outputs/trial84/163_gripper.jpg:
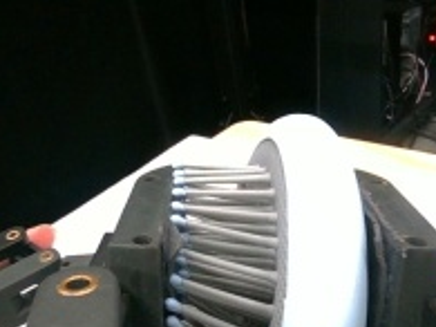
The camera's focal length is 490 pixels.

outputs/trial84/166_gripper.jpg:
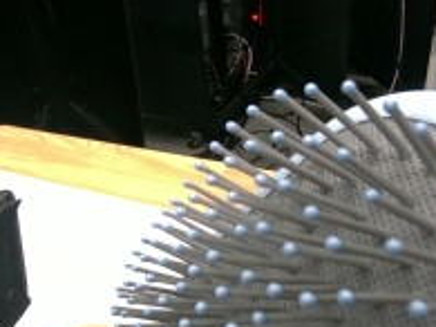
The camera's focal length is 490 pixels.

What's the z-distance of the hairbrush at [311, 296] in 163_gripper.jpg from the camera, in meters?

0.08 meters

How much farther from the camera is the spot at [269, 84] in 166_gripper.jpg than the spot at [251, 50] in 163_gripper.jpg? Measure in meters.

0.37 meters

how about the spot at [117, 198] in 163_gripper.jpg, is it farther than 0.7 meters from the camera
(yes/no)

no

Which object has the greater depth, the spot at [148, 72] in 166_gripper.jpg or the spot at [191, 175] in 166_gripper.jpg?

the spot at [148, 72] in 166_gripper.jpg

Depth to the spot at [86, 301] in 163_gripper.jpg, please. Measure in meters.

0.07 meters

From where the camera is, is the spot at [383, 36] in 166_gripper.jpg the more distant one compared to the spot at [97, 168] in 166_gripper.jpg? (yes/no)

yes

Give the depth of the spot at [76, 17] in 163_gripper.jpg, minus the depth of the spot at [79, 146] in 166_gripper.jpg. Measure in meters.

0.73 meters

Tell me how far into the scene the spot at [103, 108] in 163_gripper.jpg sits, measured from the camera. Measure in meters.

1.37 meters

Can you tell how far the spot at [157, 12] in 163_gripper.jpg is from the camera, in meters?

1.44 meters

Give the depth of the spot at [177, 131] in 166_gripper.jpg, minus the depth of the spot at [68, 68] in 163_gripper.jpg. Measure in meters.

0.35 meters

